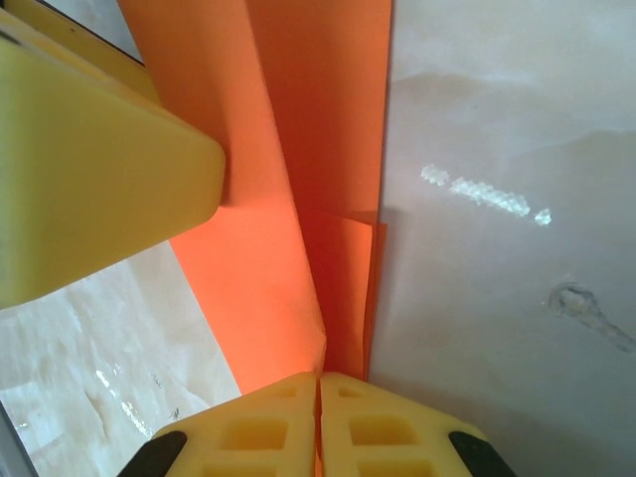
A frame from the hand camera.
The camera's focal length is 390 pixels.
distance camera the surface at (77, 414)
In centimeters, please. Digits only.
18.2
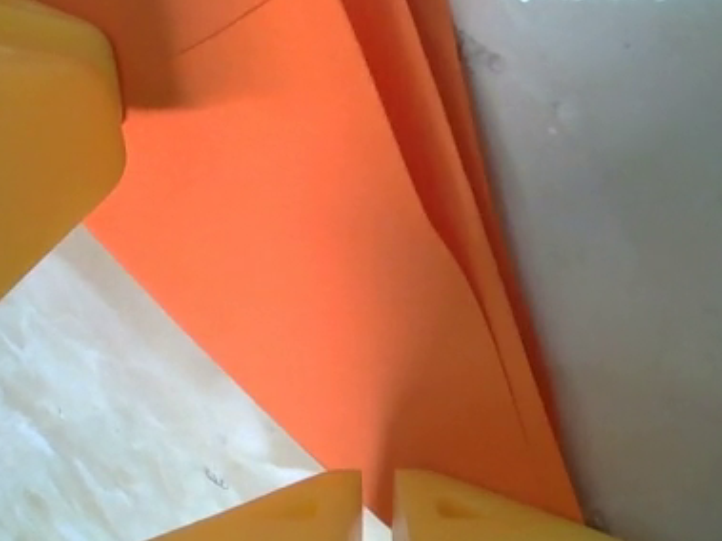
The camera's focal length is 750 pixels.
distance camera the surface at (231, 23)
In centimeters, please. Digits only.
8.6
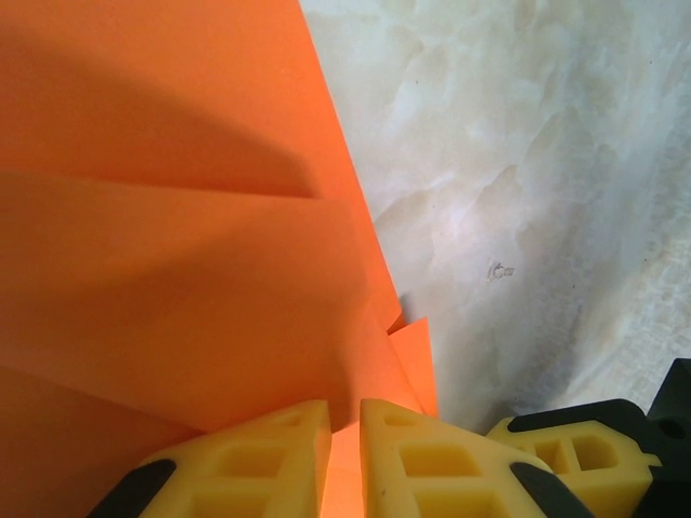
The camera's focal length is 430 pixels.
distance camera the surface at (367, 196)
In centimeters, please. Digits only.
8.6
